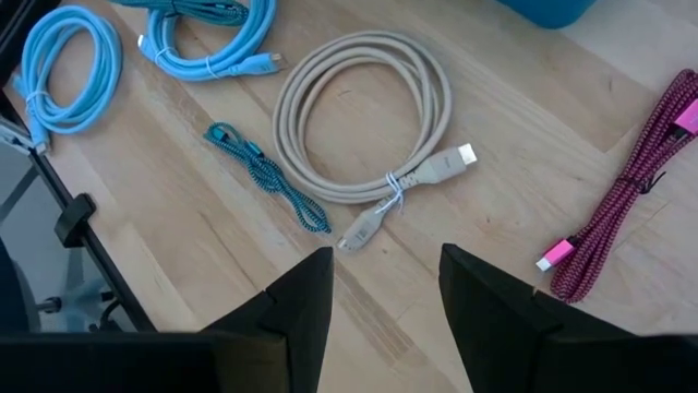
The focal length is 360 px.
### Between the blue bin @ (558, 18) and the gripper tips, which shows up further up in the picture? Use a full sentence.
The blue bin @ (558, 18) is further up in the picture.

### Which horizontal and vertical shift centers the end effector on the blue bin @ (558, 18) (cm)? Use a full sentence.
The sideways and vertical offset from the gripper's axis to the blue bin is 12.9 centimetres right and 8.7 centimetres up.

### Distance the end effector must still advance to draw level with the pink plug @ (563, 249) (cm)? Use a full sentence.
Projected onto the approach axis, the distance from the fingertips to the pink plug @ (563, 249) comes to 10.7 centimetres.

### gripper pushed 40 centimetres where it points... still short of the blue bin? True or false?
false

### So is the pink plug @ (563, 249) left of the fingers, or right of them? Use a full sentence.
Relative to the gripper, the pink plug @ (563, 249) is on the right.

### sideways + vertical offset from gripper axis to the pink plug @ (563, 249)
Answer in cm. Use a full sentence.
To center the pink plug @ (563, 249) on the tool axis, the gripper moves 12.7 centimetres right and 5.5 centimetres down.

